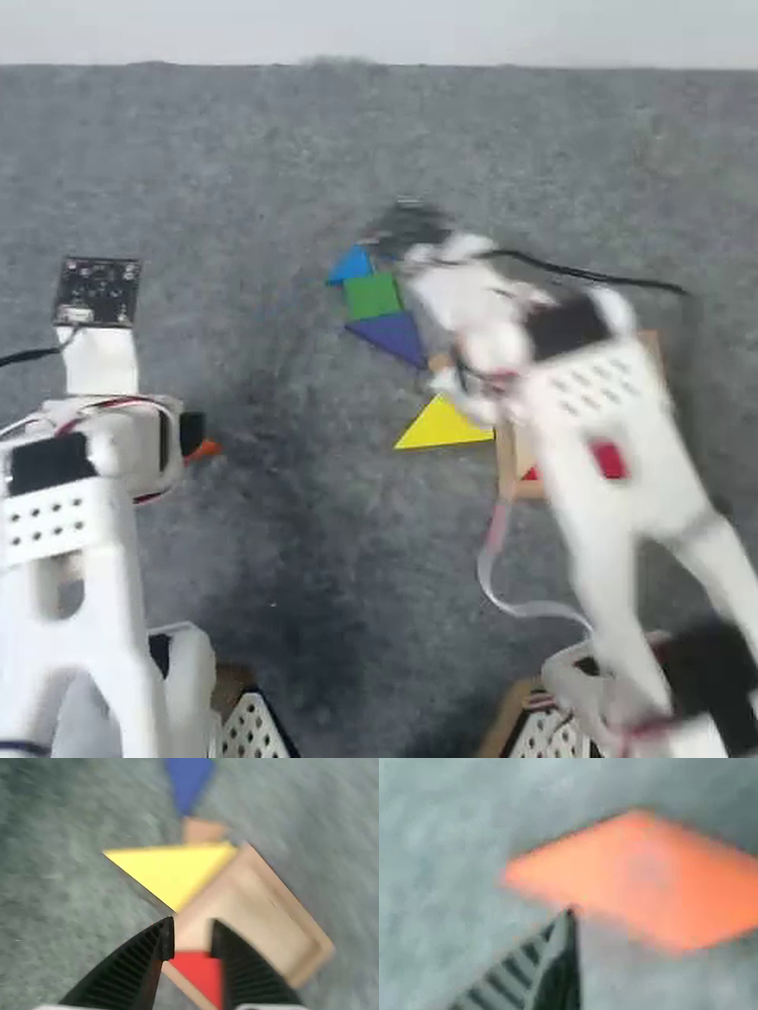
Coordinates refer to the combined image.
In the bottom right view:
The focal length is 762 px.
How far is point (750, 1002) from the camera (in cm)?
18.0
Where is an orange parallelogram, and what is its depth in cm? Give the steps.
Position in the image: (665, 878)
Endpoints: (642, 941), (687, 828)
Apparent span = sqrt((687 - 642)^2 + (941 - 828)^2) = 122 px
Real span ≈ 2.9 cm
Depth = focal length * real span / apparent span = 762 * 2.9 / 122 = 18.1 cm
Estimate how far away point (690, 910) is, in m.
0.176
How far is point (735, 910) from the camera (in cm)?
17.5
